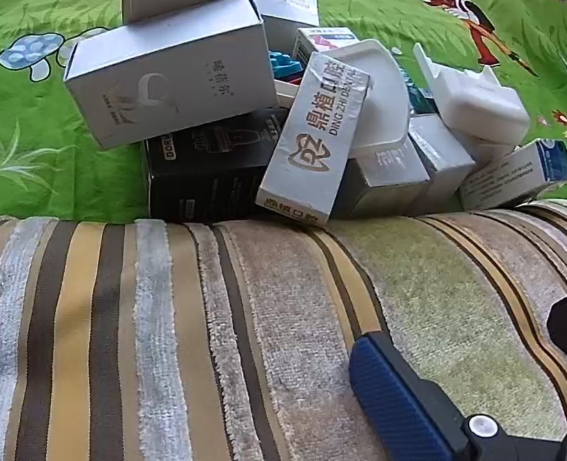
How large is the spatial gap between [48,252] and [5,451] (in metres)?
0.067

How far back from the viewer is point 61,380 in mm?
93

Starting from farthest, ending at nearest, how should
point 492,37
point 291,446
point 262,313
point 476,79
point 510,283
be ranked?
point 492,37
point 476,79
point 510,283
point 262,313
point 291,446

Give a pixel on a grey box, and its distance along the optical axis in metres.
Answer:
[173, 77], 0.158 metres

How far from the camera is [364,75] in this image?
0.633 ft

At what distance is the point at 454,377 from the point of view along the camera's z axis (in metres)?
0.114

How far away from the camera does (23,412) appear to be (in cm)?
8.4

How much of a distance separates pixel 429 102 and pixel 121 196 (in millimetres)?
202

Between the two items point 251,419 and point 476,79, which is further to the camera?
point 476,79

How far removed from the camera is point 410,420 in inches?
3.35

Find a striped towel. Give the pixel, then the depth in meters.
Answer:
[153,353], 0.103 meters

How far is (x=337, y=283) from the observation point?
0.133 meters

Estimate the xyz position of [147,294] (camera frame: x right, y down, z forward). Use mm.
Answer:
(-38, 19, 115)

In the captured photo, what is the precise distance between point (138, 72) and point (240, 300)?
0.321 ft

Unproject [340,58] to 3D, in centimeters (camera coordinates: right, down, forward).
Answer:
(3.4, -8.9, 21.2)

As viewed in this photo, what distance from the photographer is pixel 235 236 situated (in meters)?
0.149

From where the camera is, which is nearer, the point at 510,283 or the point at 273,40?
the point at 510,283

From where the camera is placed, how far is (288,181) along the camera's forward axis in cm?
16.7

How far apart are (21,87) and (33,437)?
0.232 meters
